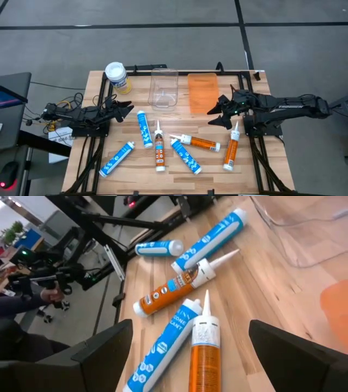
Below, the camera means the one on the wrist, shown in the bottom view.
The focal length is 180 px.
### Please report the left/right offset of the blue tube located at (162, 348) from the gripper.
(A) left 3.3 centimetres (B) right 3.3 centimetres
(A)

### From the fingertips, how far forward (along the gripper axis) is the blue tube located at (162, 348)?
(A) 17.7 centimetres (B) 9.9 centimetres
(A)

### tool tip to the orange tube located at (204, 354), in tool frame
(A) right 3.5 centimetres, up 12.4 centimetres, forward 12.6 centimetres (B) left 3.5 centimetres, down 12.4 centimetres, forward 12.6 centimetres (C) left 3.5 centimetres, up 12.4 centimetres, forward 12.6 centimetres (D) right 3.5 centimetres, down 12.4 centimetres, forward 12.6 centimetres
(D)

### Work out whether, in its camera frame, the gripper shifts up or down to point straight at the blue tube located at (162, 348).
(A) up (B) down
(B)

